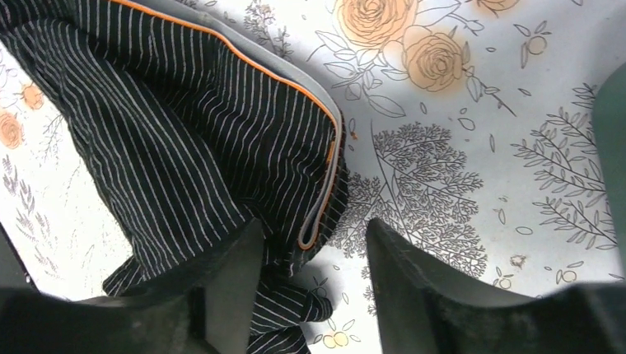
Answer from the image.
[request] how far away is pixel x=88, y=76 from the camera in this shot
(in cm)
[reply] 18.9 centimetres
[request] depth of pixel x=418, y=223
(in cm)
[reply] 18.8 centimetres
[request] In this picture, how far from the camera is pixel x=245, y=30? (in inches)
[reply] 7.9 inches
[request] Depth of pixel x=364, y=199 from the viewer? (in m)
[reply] 0.195 metres
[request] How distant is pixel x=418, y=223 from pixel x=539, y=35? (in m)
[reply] 0.103 metres
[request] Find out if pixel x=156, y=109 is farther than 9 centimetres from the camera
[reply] yes
